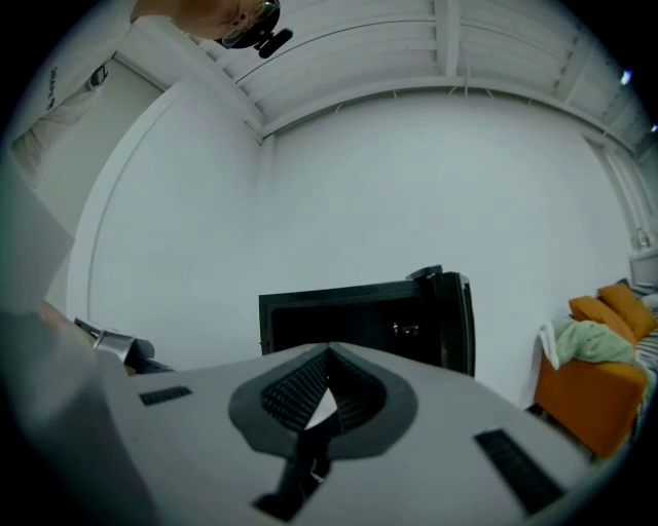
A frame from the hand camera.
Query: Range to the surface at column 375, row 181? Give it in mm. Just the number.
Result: 920
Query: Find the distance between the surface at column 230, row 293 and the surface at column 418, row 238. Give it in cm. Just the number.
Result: 117.9
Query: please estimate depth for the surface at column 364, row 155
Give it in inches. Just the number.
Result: 38.7
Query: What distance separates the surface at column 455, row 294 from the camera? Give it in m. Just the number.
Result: 0.204
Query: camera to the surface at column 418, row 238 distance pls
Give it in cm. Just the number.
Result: 78.4
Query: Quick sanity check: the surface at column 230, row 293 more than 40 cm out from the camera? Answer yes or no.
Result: Yes.
